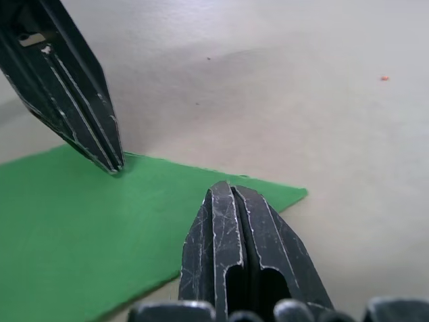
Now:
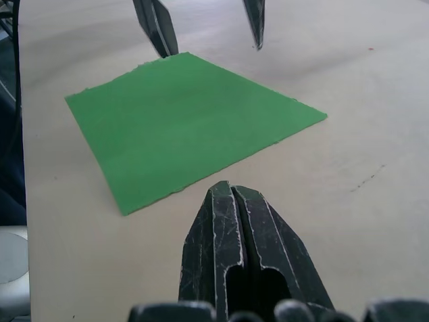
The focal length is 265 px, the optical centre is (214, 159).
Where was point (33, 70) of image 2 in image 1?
out of view
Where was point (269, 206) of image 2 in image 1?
on the gripper
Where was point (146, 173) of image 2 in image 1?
out of view
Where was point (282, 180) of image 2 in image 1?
out of view
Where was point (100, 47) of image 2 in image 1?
out of view
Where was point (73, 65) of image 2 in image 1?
out of view
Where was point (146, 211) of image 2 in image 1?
out of view
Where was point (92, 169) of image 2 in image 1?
out of view
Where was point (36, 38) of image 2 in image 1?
out of view
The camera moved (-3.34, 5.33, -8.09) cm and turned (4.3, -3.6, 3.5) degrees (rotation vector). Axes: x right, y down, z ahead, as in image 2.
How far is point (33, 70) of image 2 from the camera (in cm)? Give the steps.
In image 1: out of view, so can't triangulate
Estimated depth ≈ 24.0 cm
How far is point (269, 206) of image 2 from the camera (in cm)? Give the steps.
In image 1: it moves with the camera, so can't triangulate
Estimated depth ≈ 7.6 cm
